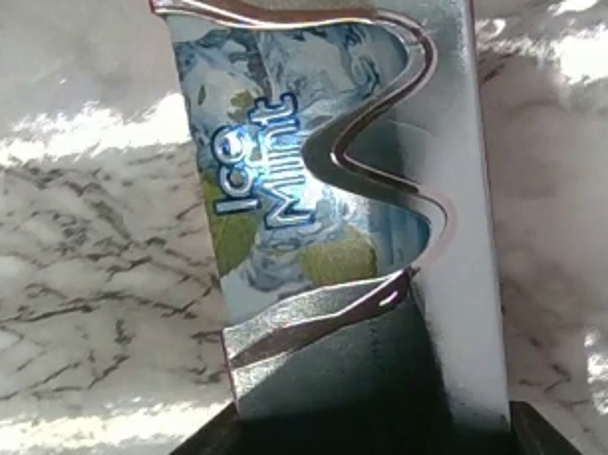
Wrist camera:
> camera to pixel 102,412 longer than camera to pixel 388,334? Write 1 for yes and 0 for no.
1
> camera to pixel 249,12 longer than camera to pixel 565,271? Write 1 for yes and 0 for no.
0
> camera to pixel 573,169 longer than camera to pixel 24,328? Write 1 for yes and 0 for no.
0
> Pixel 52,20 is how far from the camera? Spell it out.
One hundred seventy-one millimetres
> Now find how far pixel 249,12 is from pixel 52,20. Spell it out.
Sixty-seven millimetres
